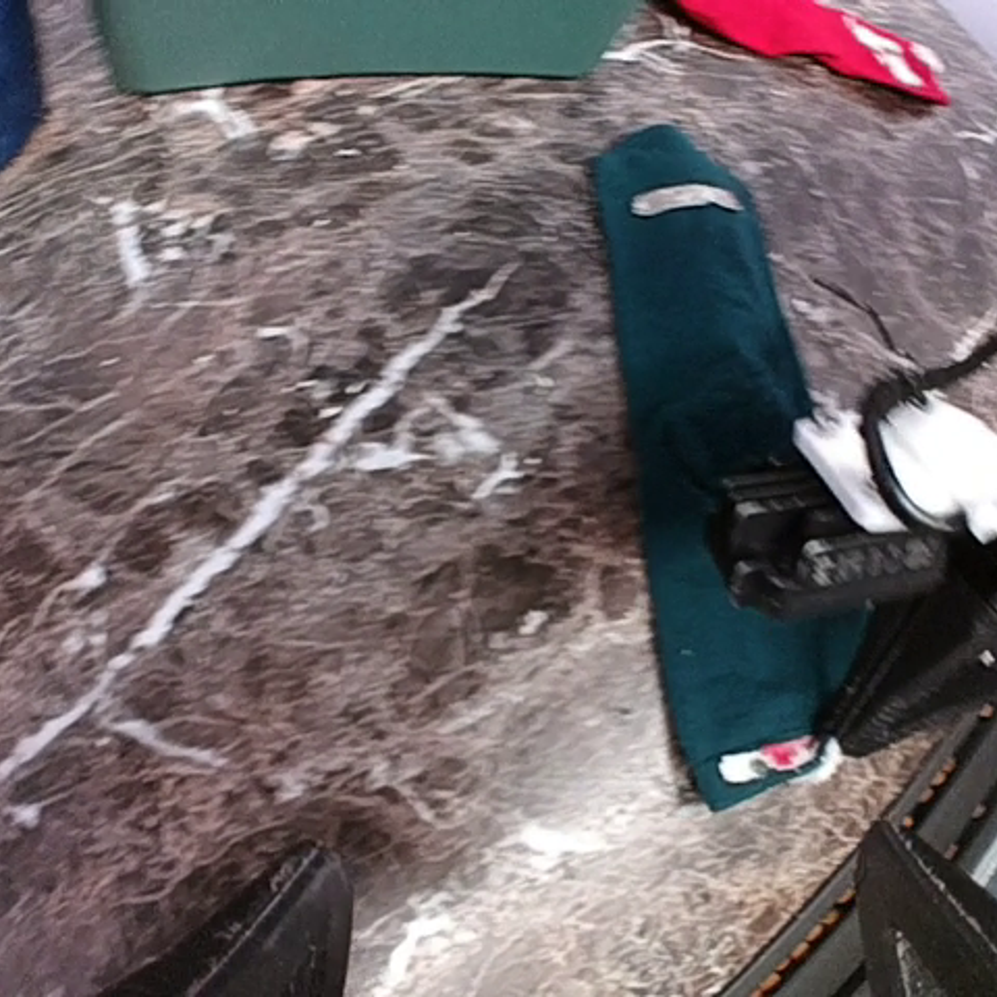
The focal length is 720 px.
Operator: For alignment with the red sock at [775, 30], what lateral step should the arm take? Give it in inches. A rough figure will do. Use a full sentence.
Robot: For the fingers to line up with the red sock at [775, 30], the hand should shift 4 in to the right.
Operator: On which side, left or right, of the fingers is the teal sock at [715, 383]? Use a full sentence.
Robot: To reach the teal sock at [715, 383], the hand has to go right.
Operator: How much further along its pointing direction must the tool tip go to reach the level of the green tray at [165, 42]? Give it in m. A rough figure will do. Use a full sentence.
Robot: The fingertips would draw level with the green tray at [165, 42] after a forward move of 0.18 m.
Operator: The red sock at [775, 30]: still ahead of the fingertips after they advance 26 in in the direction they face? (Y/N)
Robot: N
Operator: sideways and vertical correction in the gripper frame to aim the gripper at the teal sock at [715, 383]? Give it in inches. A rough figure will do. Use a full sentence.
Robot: The alignment correction needed for the teal sock at [715, 383] in the end effector's frame is 2 in to the right and 1 in up.
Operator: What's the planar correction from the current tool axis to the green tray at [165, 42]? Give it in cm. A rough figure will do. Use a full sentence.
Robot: The in-plane displacement from the gripper axis to the green tray at [165, 42] amounts to 15 cm to the left and 16 cm up.
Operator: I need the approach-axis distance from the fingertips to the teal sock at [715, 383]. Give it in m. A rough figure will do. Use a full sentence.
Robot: The approach depth from the fingertips to the teal sock at [715, 383] is about 0.17 m.
